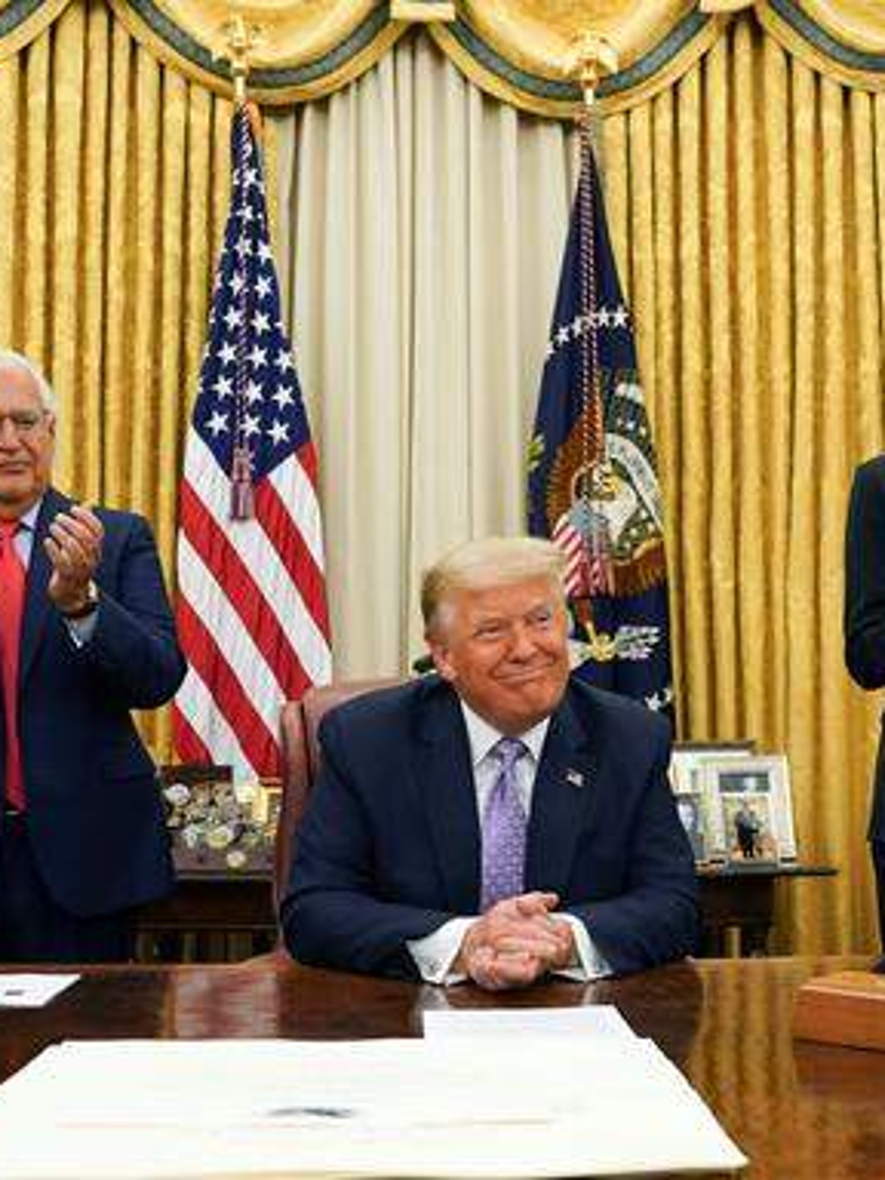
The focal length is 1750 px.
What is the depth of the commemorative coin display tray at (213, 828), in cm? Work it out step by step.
Opposite edges: (165, 812), (279, 812)
Actual span ≈ 28.3 cm
Span in the image = 279 - 165 = 114 px
Distance = focal length * actual span / span in the image = 1750 * 28.3 / 114 = 434.4 cm
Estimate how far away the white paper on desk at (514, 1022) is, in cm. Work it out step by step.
Opposite edges: (419, 1023), (626, 1021)
Actual span ≈ 20.8 cm
Span in the image = sqrt((626 - 419)^2 + (1023 - 1021)^2) = 207 px
Distance = focal length * actual span / span in the image = 1750 * 20.8 / 207 = 175.8 cm
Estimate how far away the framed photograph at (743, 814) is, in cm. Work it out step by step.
Opposite edges: (748, 754), (748, 858)
Actual span ≈ 26.6 cm
Span in the image = 858 - 754 = 104 px
Distance = focal length * actual span / span in the image = 1750 * 26.6 / 104 = 447.6 cm
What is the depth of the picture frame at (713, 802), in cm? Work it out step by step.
Opposite edges: (719, 743), (719, 861)
Actual span ≈ 30.0 cm
Span in the image = 861 - 743 = 118 px
Distance = focal length * actual span / span in the image = 1750 * 30.0 / 118 = 444.9 cm
